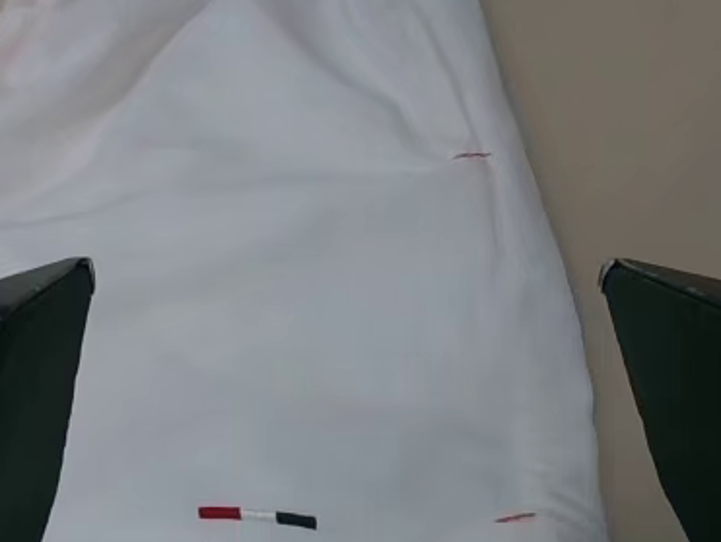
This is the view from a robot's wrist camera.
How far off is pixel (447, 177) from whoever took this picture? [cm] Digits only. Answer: 25.3
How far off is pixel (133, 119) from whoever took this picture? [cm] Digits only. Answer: 31.3
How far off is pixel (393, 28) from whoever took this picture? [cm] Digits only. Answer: 29.0
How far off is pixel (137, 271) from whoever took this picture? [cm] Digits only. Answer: 27.1
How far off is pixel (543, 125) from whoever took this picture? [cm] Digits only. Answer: 26.7
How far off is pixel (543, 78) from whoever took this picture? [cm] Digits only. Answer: 27.9
